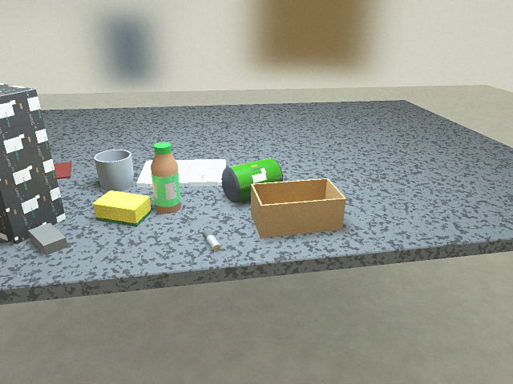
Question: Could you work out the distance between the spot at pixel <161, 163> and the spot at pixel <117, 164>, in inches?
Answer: 6

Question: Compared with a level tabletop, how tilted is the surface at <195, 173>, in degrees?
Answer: 0

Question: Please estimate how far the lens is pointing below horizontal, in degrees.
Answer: 26

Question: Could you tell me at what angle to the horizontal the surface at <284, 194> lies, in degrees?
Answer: 90

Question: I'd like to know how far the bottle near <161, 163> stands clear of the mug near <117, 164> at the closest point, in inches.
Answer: 4

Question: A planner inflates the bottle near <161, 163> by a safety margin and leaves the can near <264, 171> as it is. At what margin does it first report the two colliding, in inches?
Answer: 4

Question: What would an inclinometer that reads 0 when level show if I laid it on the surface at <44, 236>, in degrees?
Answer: 0

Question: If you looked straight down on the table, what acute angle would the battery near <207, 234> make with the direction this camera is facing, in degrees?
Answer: 28

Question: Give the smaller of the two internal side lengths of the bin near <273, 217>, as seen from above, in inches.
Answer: 3

